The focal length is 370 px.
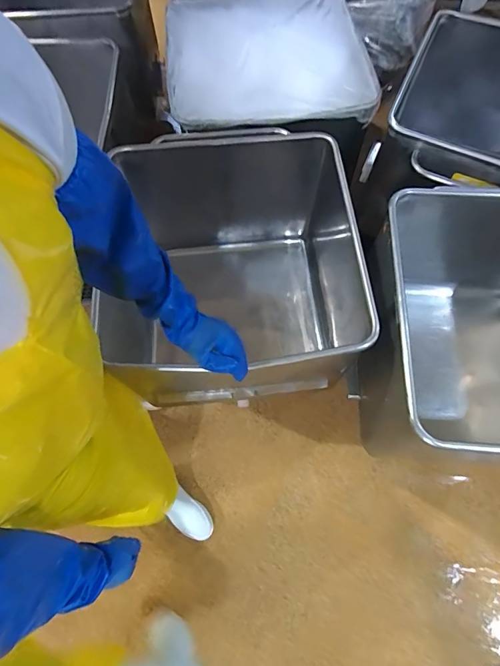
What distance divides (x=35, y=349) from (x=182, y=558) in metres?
1.213

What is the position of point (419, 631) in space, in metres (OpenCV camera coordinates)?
(0.512, 0.907, 1.136)

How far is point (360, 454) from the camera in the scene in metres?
1.339

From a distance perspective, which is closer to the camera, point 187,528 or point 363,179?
point 187,528

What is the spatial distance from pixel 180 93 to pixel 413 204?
0.792m

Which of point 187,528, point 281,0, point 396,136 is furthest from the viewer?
point 281,0

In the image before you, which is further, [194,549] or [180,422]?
[180,422]

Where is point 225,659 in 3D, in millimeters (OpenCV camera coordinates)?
(-71, 955, 1096)

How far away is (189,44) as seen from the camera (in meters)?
1.256

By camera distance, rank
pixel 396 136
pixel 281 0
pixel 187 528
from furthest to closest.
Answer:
pixel 281 0
pixel 187 528
pixel 396 136

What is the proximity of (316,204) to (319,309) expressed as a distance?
369 millimetres

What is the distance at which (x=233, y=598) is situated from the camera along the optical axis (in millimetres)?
1176

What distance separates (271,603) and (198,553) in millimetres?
272

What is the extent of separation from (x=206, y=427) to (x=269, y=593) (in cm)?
56.5

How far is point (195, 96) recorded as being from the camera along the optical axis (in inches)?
47.13

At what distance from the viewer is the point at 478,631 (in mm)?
1127

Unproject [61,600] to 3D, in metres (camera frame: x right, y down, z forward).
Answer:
(-0.251, 0.356, 0.498)

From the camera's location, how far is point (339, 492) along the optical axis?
51.45 inches

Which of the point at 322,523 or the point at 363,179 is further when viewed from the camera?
the point at 363,179

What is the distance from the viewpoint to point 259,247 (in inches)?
58.50

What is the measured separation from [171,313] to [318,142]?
2.419 ft

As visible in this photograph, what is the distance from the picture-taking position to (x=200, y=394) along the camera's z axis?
1.063m

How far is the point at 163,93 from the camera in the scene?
1816 mm
